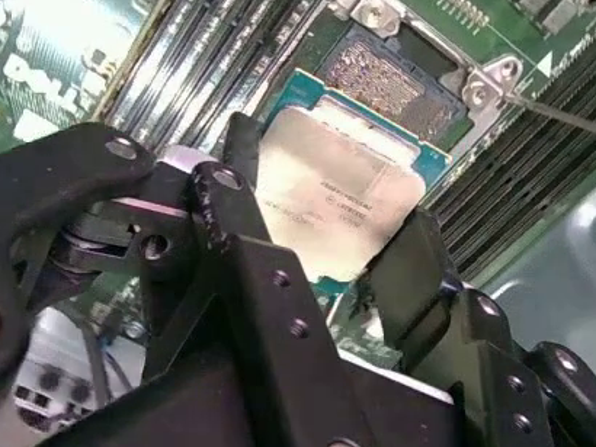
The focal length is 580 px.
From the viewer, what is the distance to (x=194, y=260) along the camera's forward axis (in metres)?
0.107

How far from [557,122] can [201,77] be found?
0.420 ft

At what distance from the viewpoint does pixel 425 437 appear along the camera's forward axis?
0.085 metres

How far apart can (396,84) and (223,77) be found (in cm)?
5.9

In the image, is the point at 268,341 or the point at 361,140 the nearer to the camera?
the point at 268,341

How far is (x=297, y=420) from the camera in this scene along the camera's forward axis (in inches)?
2.59

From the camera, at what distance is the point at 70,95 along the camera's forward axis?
0.200 metres

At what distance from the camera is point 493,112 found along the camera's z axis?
0.206 metres

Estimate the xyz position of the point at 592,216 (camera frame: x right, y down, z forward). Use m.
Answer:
(0.114, -0.003, 0.224)

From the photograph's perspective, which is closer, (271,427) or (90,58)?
(271,427)

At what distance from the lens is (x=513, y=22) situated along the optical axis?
0.190 m

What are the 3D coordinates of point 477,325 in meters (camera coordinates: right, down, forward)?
(0.036, 0.021, 0.116)

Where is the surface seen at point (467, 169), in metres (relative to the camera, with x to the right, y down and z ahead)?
(0.064, -0.021, 0.219)

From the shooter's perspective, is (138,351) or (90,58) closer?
(90,58)

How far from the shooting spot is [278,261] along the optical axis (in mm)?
93

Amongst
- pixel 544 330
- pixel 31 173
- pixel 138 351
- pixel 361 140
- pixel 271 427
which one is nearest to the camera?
pixel 271 427

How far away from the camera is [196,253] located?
0.348ft

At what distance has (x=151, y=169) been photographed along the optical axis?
111mm

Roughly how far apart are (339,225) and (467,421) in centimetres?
7.1

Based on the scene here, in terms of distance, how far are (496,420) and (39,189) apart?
7.7 cm

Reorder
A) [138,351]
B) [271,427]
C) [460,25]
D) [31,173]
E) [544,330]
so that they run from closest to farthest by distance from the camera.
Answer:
[271,427] < [31,173] < [460,25] < [544,330] < [138,351]

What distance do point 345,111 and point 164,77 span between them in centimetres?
8.3
